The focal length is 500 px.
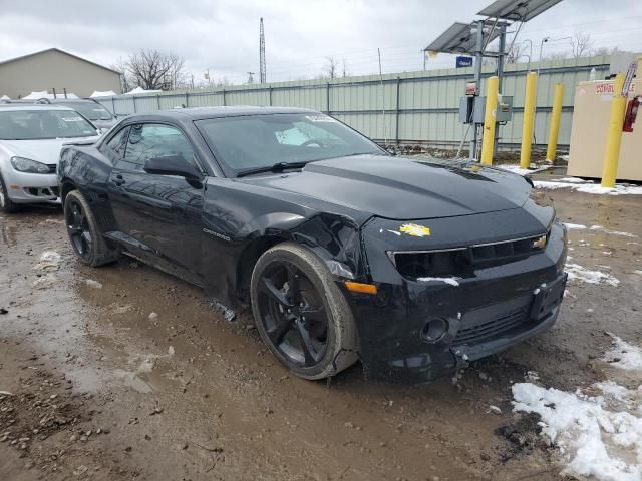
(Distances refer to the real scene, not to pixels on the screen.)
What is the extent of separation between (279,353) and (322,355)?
393 millimetres

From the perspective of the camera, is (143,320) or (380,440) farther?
(143,320)

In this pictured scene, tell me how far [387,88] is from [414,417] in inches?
578

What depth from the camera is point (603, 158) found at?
8.73 m

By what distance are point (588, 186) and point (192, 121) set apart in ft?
23.9

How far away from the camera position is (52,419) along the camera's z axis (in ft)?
8.20

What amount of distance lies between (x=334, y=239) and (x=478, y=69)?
29.1 feet

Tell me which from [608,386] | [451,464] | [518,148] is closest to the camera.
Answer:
[451,464]

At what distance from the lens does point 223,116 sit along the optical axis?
144 inches

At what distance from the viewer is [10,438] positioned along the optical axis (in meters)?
2.37

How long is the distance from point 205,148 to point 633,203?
21.2 feet

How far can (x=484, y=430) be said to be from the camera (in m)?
2.36

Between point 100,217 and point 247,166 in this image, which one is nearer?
point 247,166

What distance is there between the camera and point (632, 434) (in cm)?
225

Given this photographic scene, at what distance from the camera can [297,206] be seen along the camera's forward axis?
2.62 metres

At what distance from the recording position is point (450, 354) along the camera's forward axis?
7.66 feet

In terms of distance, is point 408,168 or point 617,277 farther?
point 617,277

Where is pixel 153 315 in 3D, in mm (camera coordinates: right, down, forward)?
(-1256, 562, 3758)

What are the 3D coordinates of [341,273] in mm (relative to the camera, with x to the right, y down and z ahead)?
(97, 154, 2363)

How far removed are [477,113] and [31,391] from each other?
919 cm

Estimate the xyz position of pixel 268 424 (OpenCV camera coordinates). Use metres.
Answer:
(-0.26, 0.91, 2.46)

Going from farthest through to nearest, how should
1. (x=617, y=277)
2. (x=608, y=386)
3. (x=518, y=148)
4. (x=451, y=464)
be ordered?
(x=518, y=148)
(x=617, y=277)
(x=608, y=386)
(x=451, y=464)

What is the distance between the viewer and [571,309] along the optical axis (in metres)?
3.65
